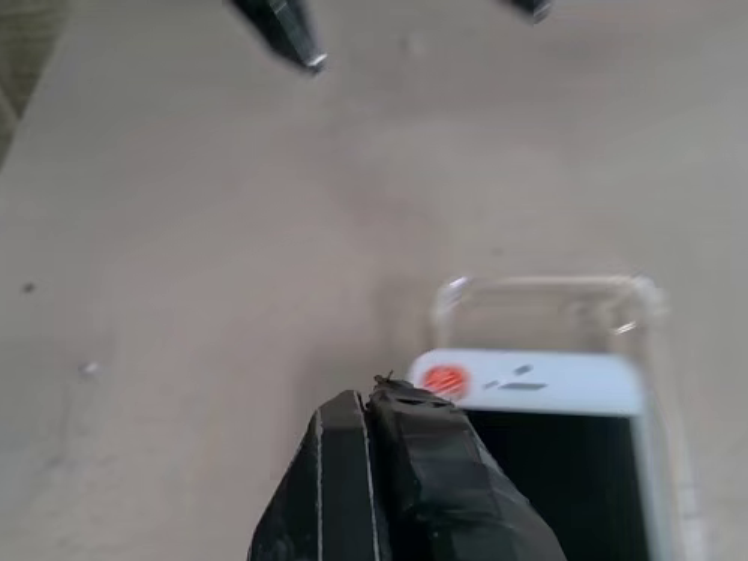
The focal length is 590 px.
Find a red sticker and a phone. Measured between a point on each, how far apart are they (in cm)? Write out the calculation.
Red sticker: pixel (445, 381), depth ≈ 14.8 cm
Phone: pixel (559, 416), depth ≈ 13.9 cm
Offset in the image plane ≈ 2.6 cm
Depth offset = 14.8 - 13.9 = 0.9 cm
Total distance = √(offset in the image plane² + depth offset²) = √(2.6² + 0.9²) = 2.8 cm
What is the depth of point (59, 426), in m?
0.166
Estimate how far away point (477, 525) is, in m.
0.060
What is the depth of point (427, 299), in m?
0.177
